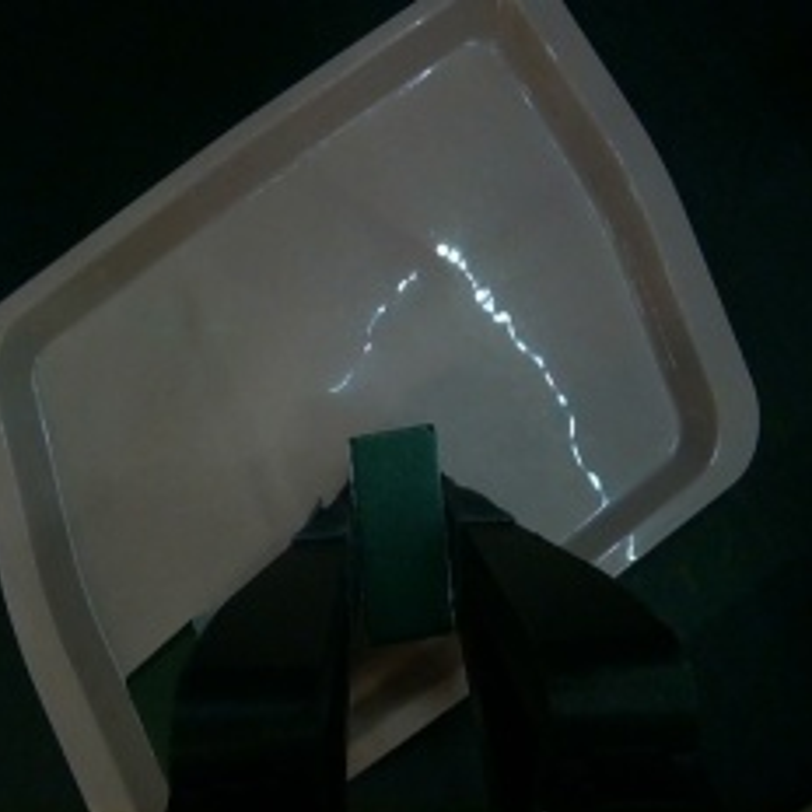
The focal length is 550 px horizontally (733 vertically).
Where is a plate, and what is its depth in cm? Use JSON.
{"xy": [239, 316], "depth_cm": 17.7}
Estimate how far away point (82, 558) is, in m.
0.17
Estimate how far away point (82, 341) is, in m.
0.18
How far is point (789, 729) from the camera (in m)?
0.15
